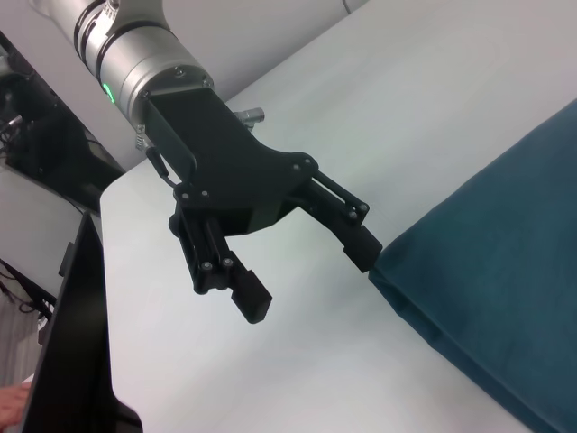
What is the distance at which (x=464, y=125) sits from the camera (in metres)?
0.465

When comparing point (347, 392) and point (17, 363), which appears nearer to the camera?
point (347, 392)

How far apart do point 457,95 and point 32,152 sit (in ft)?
3.976

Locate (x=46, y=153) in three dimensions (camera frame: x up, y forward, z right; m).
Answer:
(0.165, 1.419, -0.637)

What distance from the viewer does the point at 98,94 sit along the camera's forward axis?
0.739 meters

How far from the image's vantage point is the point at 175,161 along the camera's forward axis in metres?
0.283

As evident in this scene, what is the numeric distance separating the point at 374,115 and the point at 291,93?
6.69 inches

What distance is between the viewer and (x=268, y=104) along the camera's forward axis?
2.297 feet

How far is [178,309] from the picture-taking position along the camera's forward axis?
0.487 m

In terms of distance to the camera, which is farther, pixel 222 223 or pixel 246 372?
pixel 246 372

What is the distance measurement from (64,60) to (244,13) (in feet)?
0.791

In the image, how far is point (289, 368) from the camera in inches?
14.81

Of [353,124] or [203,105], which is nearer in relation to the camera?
[203,105]

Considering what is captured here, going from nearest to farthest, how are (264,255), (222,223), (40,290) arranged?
(222,223)
(264,255)
(40,290)

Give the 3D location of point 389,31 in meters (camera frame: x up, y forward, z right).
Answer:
(0.229, 0.673, 0.117)

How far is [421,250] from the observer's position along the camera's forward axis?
38.0 centimetres

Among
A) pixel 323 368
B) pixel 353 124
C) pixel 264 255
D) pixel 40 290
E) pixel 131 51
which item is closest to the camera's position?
pixel 131 51

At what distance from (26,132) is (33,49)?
0.755 metres

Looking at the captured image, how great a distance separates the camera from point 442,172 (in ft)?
1.430

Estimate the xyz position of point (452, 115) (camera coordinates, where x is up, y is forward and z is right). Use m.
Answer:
(0.091, 0.484, 0.140)

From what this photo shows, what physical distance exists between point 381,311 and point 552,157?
16.0cm

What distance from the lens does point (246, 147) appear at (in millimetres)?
276

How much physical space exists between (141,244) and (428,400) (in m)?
0.388
